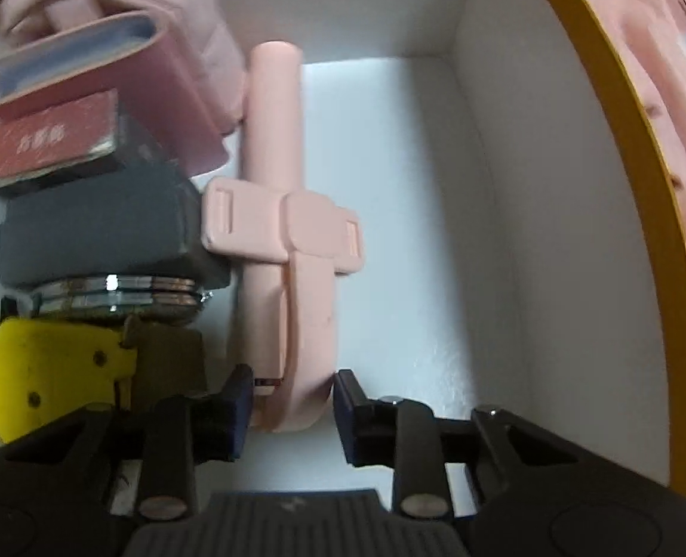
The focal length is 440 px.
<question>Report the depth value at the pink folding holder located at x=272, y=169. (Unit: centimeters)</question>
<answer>It's about 18 centimeters away.</answer>
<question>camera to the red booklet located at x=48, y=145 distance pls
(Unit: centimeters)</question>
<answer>Approximately 11 centimeters.</answer>
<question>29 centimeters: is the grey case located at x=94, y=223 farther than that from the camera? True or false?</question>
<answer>False.</answer>
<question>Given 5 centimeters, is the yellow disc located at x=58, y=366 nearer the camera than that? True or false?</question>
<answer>False.</answer>
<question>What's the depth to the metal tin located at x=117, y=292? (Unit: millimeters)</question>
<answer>I'd estimate 124 millimeters.</answer>
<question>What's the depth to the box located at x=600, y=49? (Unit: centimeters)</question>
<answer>The depth is 11 centimeters.</answer>
